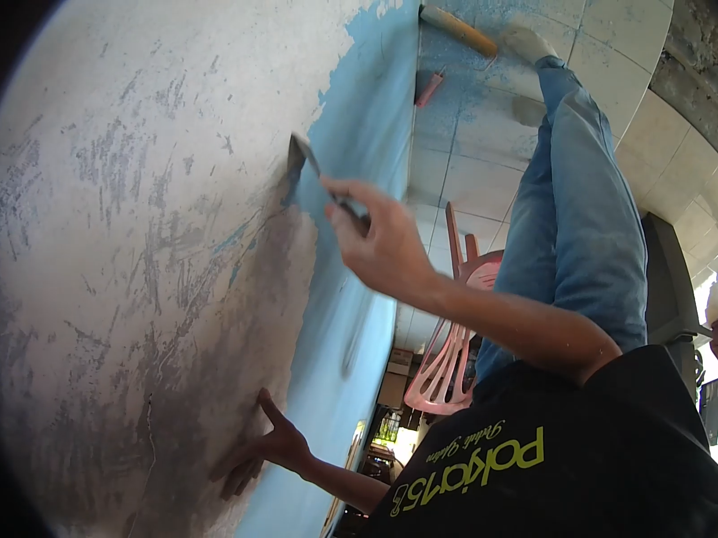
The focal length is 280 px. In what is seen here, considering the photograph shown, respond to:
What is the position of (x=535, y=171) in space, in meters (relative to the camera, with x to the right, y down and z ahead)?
(0.443, -0.256, 0.569)

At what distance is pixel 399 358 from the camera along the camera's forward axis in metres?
3.283

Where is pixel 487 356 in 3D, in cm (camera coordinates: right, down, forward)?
(20.7, 14.4, 40.1)

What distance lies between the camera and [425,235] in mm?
1406

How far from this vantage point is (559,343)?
0.201 meters

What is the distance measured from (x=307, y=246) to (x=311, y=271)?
0.049m

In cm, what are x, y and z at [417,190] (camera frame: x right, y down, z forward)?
(25.2, -34.9, 116.4)

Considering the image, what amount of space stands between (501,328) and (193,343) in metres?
0.269

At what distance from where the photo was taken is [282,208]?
0.292 metres

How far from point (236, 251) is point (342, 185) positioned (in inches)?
4.45

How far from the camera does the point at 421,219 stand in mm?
1304

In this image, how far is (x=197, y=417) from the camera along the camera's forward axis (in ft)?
0.664

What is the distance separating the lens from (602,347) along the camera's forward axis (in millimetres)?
185

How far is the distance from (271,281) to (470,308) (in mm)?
216

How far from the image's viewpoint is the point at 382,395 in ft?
10.525

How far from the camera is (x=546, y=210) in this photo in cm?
46.3
